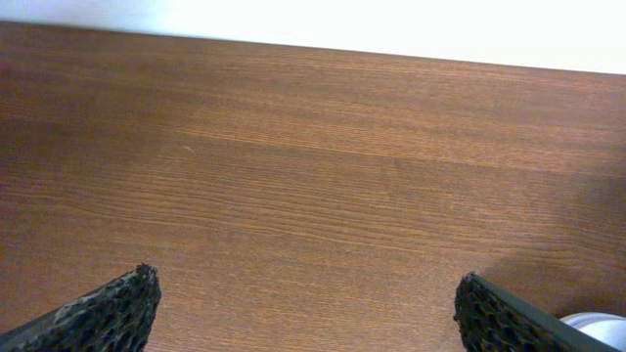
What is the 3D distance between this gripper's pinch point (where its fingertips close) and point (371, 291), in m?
0.242

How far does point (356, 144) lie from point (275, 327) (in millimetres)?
213

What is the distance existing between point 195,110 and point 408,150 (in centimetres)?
26.1

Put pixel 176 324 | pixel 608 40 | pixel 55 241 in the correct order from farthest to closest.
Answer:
pixel 608 40 > pixel 55 241 > pixel 176 324

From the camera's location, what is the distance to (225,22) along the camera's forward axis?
401mm

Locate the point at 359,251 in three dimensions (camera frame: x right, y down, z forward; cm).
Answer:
(4.8, 7.8, 32.9)

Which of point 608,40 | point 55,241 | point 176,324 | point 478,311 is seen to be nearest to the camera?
point 478,311

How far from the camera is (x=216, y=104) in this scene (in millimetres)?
391

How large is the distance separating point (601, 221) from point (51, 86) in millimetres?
669

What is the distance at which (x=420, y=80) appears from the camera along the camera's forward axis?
404 mm

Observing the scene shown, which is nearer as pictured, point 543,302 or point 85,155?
point 543,302

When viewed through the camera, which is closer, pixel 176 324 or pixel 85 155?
pixel 176 324

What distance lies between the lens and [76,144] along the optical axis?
37.2 cm

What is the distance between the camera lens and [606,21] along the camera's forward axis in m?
0.333

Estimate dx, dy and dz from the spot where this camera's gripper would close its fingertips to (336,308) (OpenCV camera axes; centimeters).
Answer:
(2.4, 9.5, 21.5)

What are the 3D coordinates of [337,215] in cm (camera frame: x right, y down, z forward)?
(2.7, 4.2, 34.2)

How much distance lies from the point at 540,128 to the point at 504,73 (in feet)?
0.279

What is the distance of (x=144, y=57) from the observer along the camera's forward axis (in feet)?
1.368

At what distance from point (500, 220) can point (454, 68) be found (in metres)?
0.201

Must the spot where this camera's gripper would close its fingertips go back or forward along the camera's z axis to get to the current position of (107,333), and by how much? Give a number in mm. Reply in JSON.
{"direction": "back", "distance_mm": 21}

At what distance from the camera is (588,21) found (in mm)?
336

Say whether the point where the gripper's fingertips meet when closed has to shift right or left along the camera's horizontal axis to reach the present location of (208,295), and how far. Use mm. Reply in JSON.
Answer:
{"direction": "left", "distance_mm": 103}

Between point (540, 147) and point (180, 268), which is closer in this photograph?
point (180, 268)

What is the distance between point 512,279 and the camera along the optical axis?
1.048ft

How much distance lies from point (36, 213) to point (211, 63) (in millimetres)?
263

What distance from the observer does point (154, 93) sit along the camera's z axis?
1.301ft

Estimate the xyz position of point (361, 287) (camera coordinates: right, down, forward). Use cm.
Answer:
(4.8, 11.1, 31.7)
